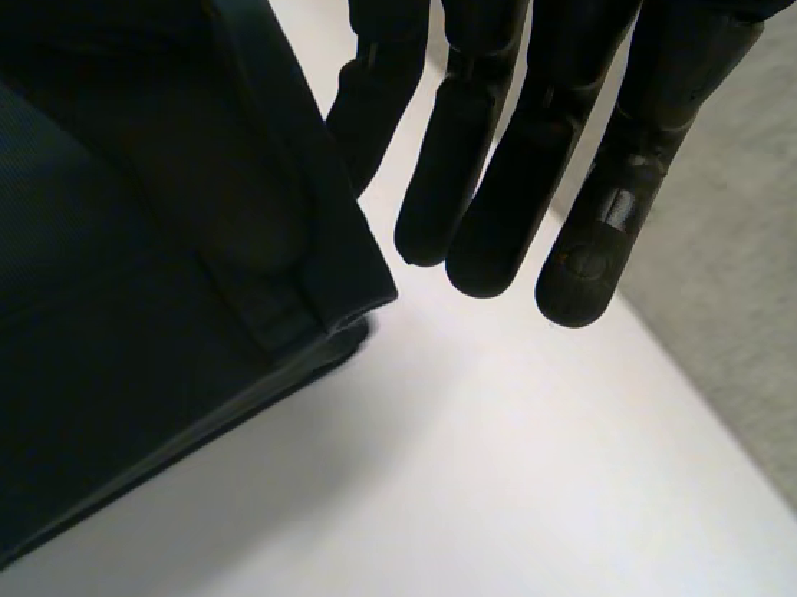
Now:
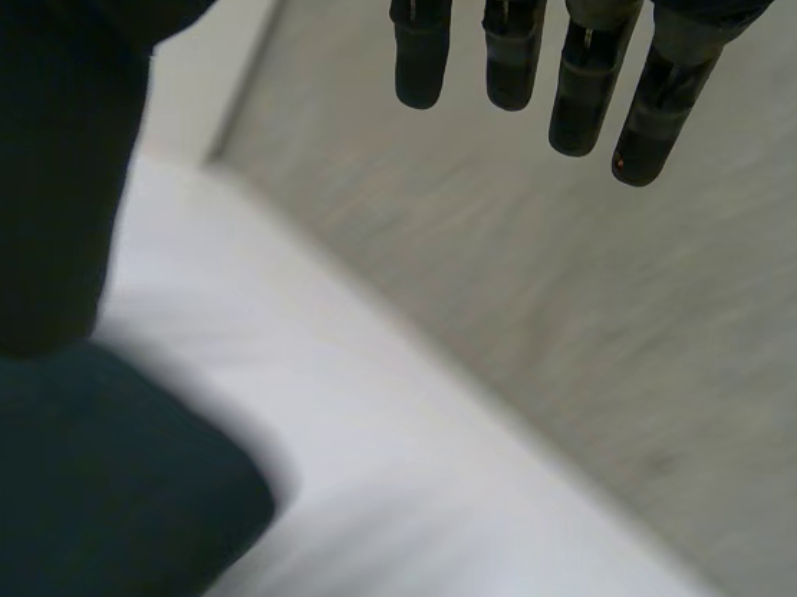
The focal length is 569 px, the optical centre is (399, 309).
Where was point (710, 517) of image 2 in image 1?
[674, 268]
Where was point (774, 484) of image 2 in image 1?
[745, 243]
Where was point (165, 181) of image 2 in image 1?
out of view
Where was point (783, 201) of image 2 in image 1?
out of view
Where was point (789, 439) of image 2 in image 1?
[775, 202]
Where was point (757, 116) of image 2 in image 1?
out of view
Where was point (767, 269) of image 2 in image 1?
out of view
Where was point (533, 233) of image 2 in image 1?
out of view
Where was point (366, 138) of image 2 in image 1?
out of view
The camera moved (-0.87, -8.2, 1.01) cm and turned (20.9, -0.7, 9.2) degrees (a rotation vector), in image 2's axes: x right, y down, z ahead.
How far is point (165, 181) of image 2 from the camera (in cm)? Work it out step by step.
Match in image 1: out of view, so can't triangulate
Depth ≈ 78.3 cm
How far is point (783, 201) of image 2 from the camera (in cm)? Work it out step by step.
Match in image 1: out of view, so can't triangulate
Depth ≈ 50.9 cm
